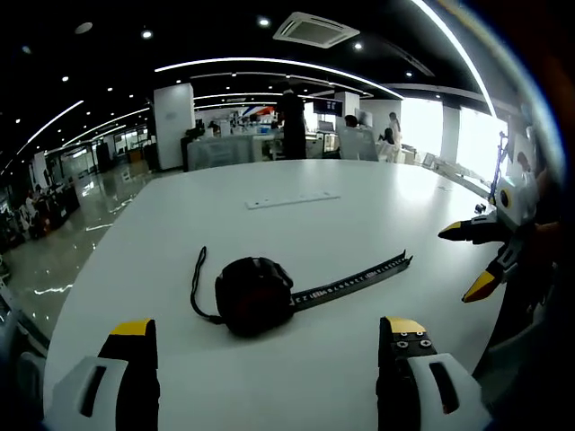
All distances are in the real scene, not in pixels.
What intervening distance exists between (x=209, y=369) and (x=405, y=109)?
707.1cm

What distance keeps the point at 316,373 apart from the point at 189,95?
20.915 feet

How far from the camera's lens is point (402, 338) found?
0.070m

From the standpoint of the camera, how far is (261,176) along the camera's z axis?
766mm

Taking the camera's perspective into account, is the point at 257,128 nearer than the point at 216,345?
No

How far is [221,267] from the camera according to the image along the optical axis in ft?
1.003

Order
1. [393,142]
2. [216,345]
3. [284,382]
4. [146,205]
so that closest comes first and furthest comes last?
1. [284,382]
2. [216,345]
3. [146,205]
4. [393,142]

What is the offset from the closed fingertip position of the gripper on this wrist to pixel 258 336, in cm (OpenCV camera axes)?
(-2.6, 7.0, 8.4)

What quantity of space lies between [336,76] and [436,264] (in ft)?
21.814

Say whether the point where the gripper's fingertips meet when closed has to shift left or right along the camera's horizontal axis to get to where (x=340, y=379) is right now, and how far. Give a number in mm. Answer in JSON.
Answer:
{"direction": "right", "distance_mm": 63}

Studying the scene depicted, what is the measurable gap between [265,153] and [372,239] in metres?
3.724

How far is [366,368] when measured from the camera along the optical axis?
5.97 inches

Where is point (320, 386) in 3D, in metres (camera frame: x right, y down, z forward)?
(0.044, 0.163, 0.142)

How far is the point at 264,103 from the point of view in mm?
5828

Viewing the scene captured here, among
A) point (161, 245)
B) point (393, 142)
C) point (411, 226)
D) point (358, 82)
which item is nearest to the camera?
point (161, 245)

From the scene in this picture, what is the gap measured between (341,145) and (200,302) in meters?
1.416

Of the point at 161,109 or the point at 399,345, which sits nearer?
the point at 399,345

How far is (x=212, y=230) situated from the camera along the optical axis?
0.406 m

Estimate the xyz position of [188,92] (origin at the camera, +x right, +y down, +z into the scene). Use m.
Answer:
(-2.660, -4.058, 4.186)

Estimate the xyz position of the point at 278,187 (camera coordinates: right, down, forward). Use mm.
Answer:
(3, -138, 646)

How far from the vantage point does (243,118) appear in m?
5.534

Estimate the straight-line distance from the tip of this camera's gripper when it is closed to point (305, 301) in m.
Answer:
0.129

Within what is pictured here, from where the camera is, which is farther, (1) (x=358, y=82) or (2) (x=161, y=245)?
(1) (x=358, y=82)

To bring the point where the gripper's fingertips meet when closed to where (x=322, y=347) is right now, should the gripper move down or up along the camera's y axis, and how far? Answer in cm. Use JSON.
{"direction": "down", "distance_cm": 7.9}

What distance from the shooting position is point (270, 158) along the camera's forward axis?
359.0cm

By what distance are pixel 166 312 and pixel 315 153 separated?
371.7 cm

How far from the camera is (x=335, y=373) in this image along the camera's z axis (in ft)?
0.501
